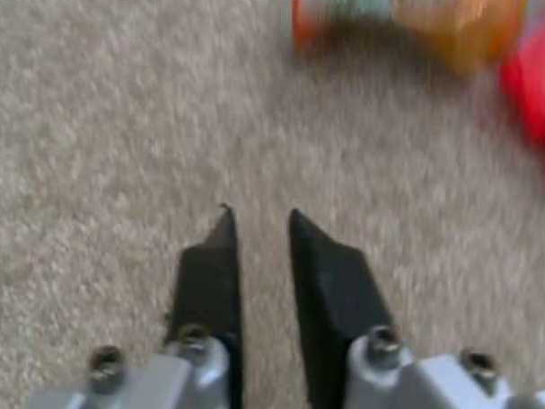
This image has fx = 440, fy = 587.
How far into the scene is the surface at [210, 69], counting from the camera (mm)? 234 mm
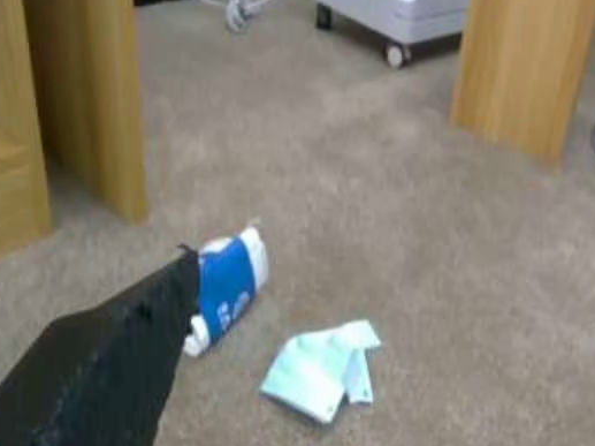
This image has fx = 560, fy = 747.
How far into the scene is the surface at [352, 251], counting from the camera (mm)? 752 mm
